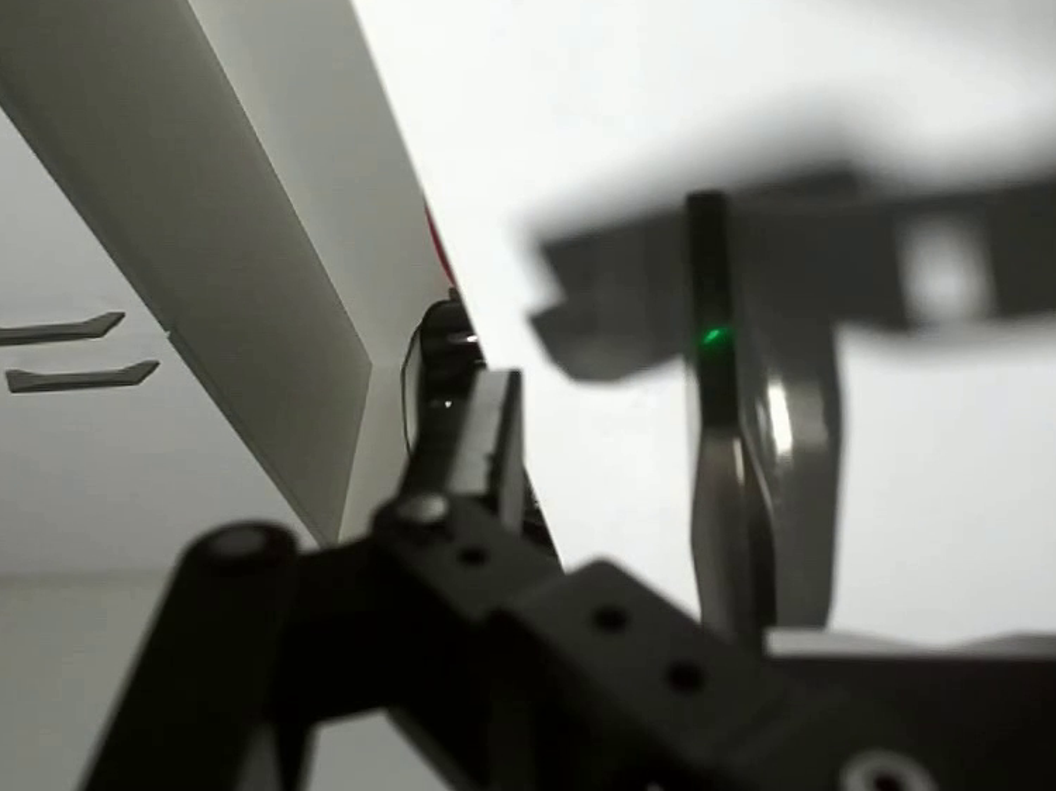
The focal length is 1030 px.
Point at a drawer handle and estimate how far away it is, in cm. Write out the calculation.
Pixel: (111, 377)
Edges: (6, 382), (152, 372)
Span in the image = sqrt((152 - 6)^2 + (382 - 372)^2) = 146 px
Real span: about 15.5 cm
Distance from the camera = focal length * real span / span in the image = 1030 * 15.5 / 146 = 109.3 cm
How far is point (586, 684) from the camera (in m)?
0.086
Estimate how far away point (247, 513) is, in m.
1.324
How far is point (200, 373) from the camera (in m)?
1.096
